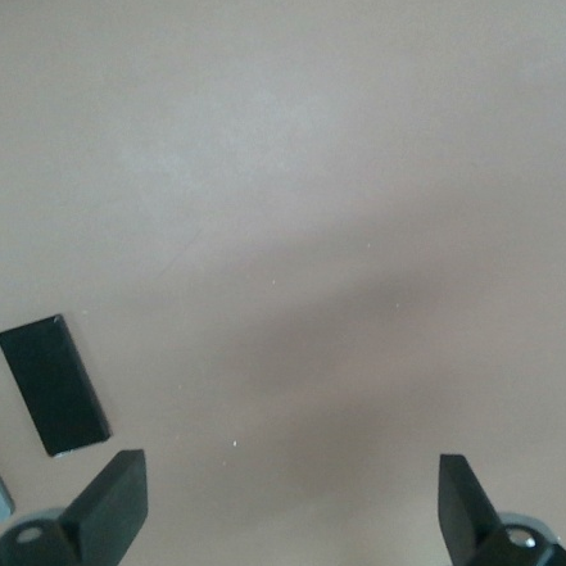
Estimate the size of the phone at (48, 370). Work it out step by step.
Real size ≈ 15.7 cm
Edge pixels: (28, 323), (81, 447)
Apparent size = √((81 - 28)² + (447 - 323)²) = 135 px
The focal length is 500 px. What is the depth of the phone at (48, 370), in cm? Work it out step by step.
Depth = focal length × real size / apparent size = 500 × 15.7 / 135 = 58.1 cm
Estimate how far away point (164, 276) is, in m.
0.558
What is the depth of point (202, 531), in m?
0.620
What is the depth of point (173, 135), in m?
0.532
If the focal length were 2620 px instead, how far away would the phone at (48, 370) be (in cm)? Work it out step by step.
Depth = focal length × real size / apparent size = 2620 × 15.7 / 135 = 304.7 cm
